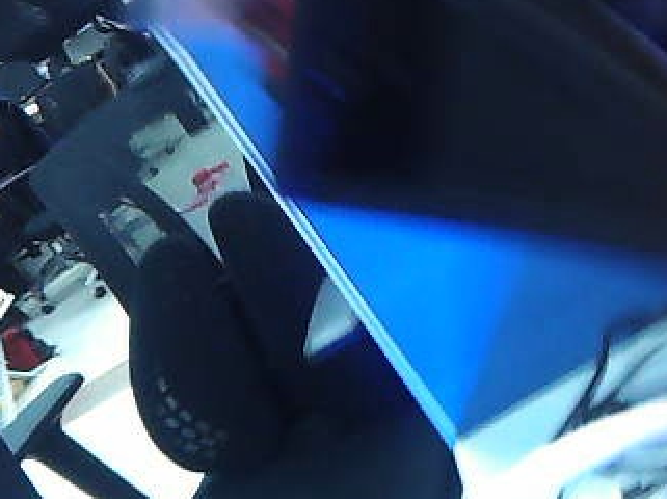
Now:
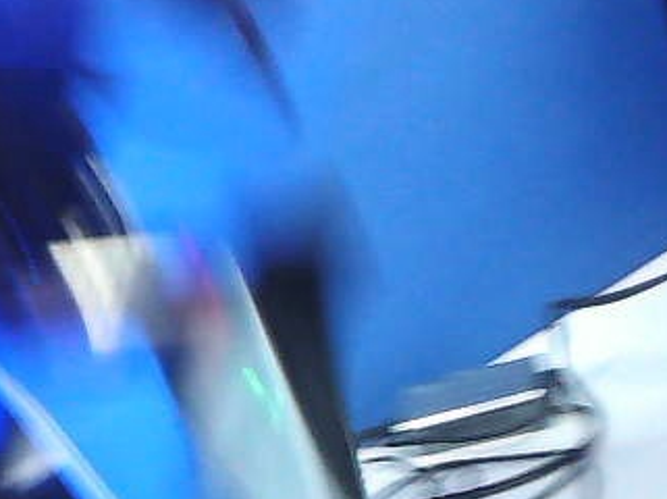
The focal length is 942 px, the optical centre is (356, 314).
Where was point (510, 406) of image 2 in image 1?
out of view
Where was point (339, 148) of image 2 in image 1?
out of view
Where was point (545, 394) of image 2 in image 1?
out of view
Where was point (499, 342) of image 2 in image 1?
out of view
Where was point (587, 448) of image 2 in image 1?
out of view
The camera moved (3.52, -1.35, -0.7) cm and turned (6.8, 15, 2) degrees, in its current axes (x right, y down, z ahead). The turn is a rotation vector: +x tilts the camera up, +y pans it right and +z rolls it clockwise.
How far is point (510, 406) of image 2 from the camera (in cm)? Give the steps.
Match in image 1: out of view, so can't triangulate
Depth ≈ 65.6 cm
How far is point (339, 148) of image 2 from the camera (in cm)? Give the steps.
Match in image 1: out of view, so can't triangulate
Depth ≈ 66.0 cm
